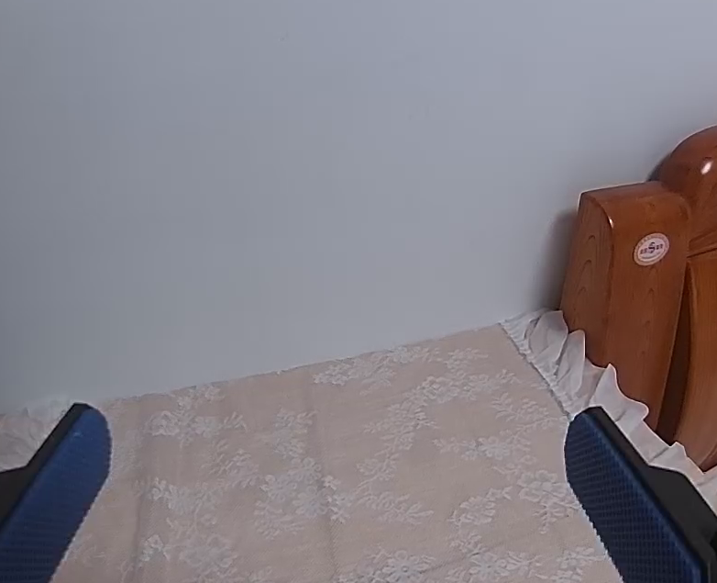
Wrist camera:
I'm checking: point 596,151 further than 0.84 m from the camera? Write 1 for yes and 0 for no.
0
From where this photo was taken, how far away is point 238,487?
~0.51 m.
i need the depth for point 444,55
~0.51 m.
Which is nearer to the camera, would you say: point 46,168 or point 639,27?
Point 46,168.
Would you say point 308,87 sits under 0.4 m away from the camera? Write 1 for yes and 0 for no.
0
How far off is point 225,233 from whoever took this picture?
~0.54 m.
For the log: distance between point 639,27 and point 308,87?
~0.40 m.
